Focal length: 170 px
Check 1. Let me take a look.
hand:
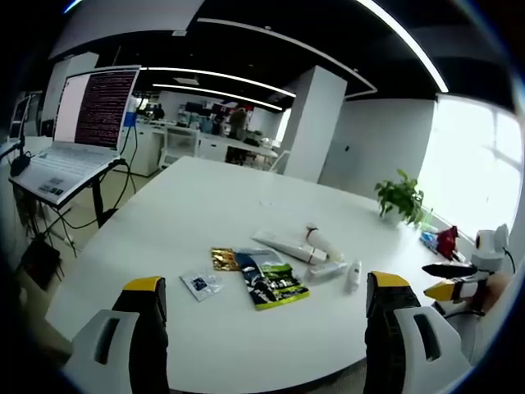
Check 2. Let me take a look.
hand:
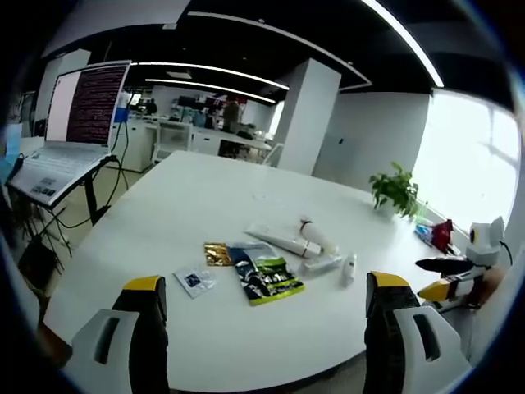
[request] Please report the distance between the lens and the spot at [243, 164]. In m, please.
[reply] 1.11m
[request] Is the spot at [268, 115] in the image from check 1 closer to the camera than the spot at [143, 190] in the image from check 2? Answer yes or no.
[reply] no
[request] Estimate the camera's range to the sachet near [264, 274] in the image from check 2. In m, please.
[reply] 0.31m
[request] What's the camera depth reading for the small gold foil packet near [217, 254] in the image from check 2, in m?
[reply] 0.33m
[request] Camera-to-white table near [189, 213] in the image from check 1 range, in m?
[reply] 0.45m
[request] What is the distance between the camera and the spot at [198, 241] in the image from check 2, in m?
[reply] 0.35m
